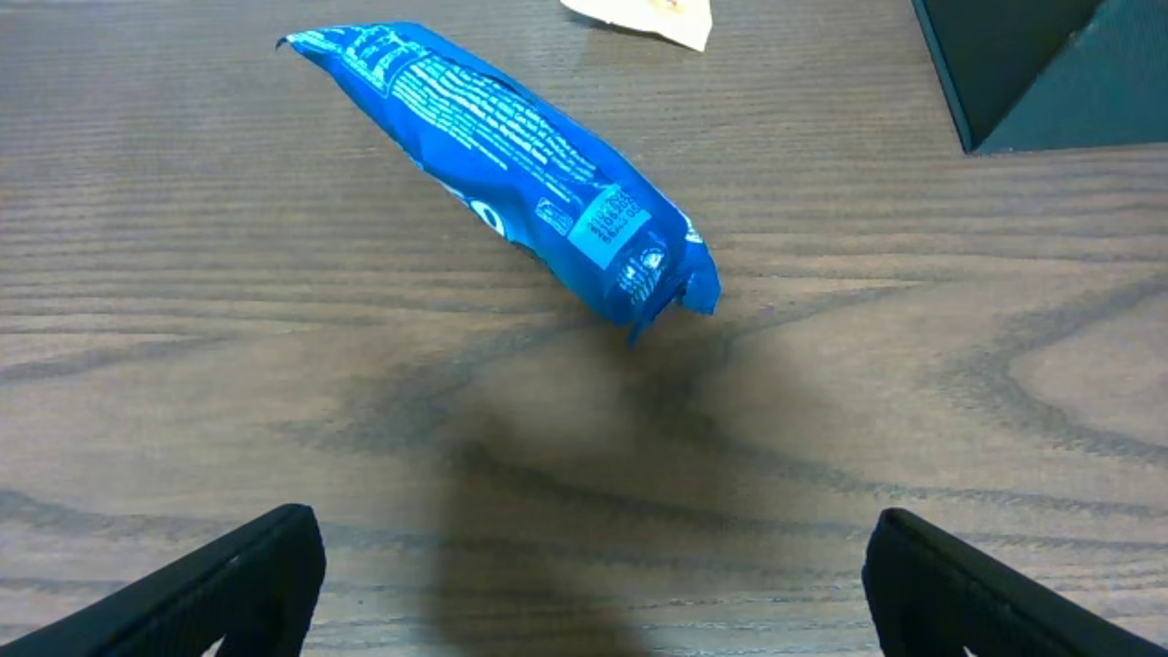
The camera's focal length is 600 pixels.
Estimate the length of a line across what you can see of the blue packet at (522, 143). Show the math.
Real size ~ 4.5 cm
Edge pixels: (471, 207), (552, 106)
Size in pixels = sqrt((552 - 471)**2 + (207 - 106)**2) = 129 px
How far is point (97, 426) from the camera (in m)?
0.205
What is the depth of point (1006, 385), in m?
0.201
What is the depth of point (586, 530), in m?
0.188
